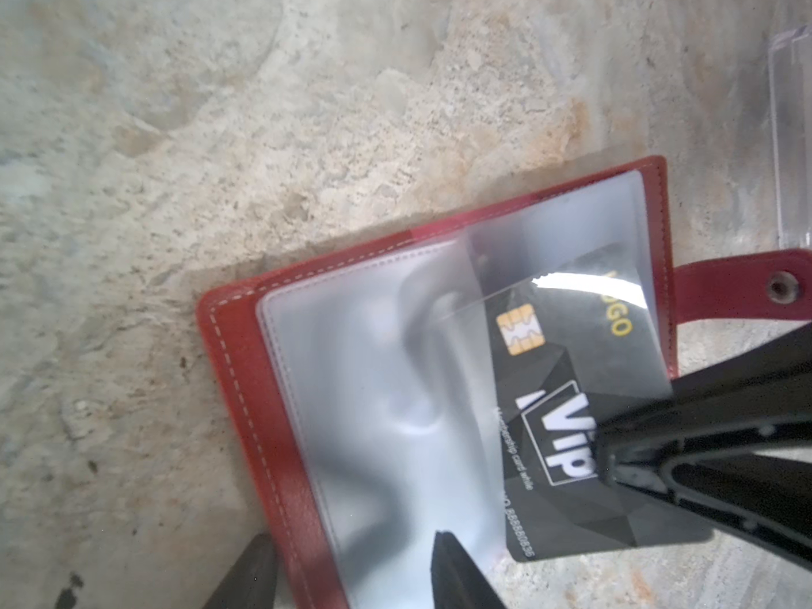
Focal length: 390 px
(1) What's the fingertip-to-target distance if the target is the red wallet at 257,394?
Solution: approx. 1.7 inches
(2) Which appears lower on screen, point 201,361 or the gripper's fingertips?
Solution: the gripper's fingertips
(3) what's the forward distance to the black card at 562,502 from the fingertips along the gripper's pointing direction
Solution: approx. 0.8 inches
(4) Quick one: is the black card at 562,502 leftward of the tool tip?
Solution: no
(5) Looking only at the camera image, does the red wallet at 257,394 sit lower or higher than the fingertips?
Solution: higher
